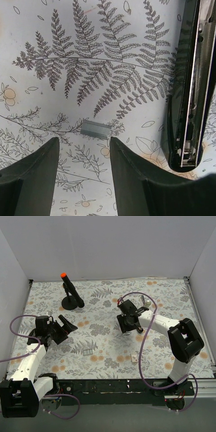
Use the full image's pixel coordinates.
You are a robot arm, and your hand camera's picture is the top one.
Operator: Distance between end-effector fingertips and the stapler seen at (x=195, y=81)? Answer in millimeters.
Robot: 91 millimeters.
